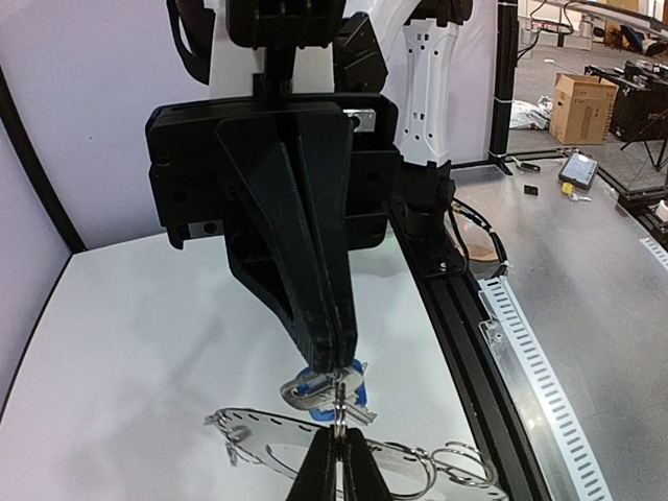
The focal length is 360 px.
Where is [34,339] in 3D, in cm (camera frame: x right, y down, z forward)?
(-55.0, 16.6, 50.9)

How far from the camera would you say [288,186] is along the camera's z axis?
0.100 metres

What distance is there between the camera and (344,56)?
0.702ft

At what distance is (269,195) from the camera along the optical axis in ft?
0.319

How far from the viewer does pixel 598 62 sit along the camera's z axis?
269.0 cm

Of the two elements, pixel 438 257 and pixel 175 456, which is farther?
pixel 438 257

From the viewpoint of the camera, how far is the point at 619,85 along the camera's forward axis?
6.908 ft

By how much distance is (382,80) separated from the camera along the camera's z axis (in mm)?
249

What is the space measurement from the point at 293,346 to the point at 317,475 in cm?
39.3

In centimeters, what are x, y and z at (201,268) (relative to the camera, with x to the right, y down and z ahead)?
(-21.4, 2.9, 59.5)

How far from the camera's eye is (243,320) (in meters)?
0.496

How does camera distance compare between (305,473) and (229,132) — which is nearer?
(305,473)

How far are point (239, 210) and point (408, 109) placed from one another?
371mm

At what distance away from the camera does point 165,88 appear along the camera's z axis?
0.560 meters

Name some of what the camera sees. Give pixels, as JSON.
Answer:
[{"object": "blue key", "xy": [360, 391]}]

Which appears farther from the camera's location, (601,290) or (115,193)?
(115,193)

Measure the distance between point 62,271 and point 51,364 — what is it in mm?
283

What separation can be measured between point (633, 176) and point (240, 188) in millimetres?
3040
